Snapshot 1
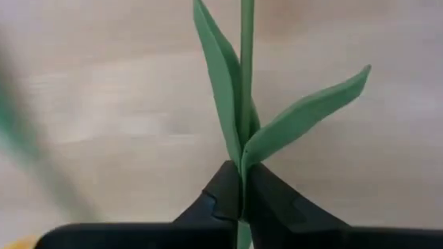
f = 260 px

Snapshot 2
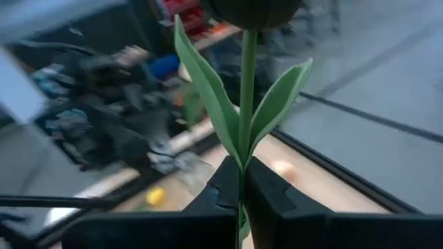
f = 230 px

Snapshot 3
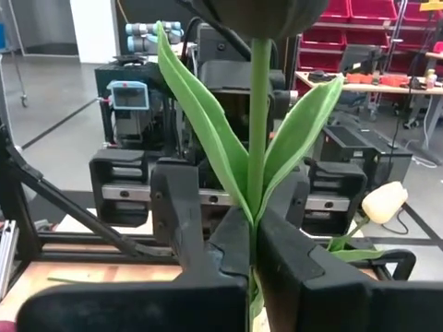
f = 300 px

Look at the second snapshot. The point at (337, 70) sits 2716 mm from the camera.
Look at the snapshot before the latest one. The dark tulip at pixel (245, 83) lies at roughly 85 mm from the camera.
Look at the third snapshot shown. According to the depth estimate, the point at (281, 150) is 103 mm from the camera.
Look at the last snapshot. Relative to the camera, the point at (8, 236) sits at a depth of 564 mm.
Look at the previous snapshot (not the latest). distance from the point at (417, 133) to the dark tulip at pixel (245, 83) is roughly 2000 mm
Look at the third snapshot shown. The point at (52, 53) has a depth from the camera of 4965 mm.
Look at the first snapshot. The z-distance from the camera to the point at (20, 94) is 190 mm.
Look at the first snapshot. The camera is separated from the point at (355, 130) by 126 mm.
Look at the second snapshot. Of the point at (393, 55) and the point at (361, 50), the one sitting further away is the point at (361, 50).
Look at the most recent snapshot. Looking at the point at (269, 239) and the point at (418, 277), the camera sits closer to the point at (269, 239).
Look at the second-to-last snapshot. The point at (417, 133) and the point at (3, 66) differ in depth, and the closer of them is the point at (417, 133).
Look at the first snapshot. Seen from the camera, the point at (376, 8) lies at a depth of 121 mm.
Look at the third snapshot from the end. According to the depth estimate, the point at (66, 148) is 179 mm from the camera.
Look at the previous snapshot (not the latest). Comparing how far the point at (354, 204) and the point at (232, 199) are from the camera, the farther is the point at (354, 204).
